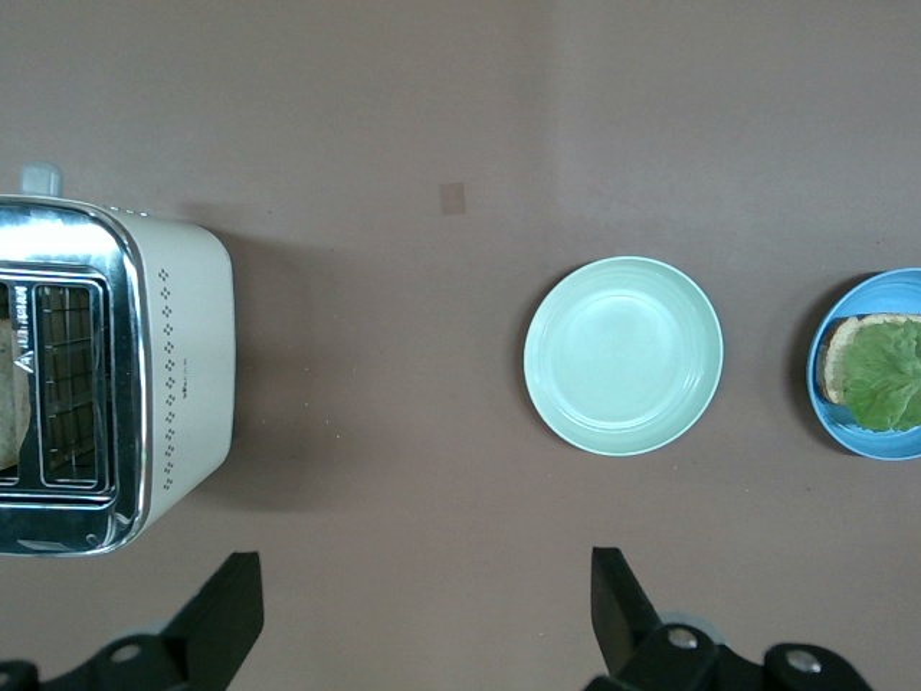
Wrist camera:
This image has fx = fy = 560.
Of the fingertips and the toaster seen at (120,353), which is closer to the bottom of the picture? The fingertips
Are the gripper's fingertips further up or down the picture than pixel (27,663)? Up
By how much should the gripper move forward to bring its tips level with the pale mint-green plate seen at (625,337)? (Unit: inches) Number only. 15.8
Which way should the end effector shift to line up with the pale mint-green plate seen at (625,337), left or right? right
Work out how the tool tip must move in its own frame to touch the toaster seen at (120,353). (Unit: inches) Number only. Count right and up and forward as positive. (-8.7, 1.7, 8.3)
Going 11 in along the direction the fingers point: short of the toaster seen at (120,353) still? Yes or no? No
